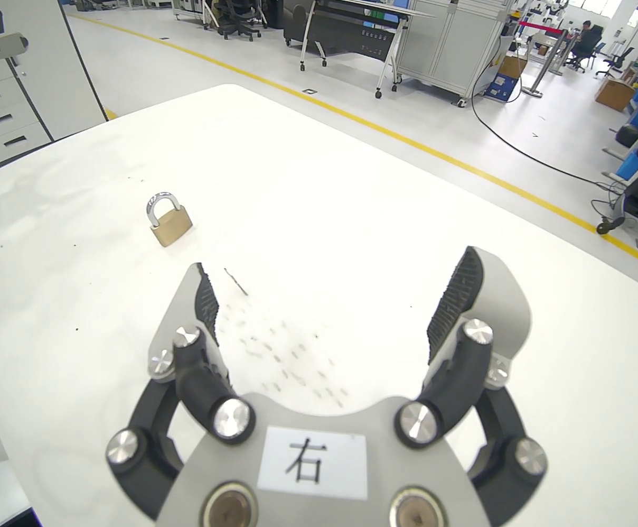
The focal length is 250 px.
Prompt: Is the padlock seen at (170, 228) more than 0.7m from where the picture was taken?
(A) Yes
(B) No
Response: (B)

Prompt: Camera distance of the surface at (350, 341)?
(A) 0.12m
(B) 0.03m
(C) 0.25m
(D) 0.06m
Response: (C)

Prompt: What's the z-distance of the surface at (317, 336) from the camera?
(A) 0.25m
(B) 0.14m
Response: (A)

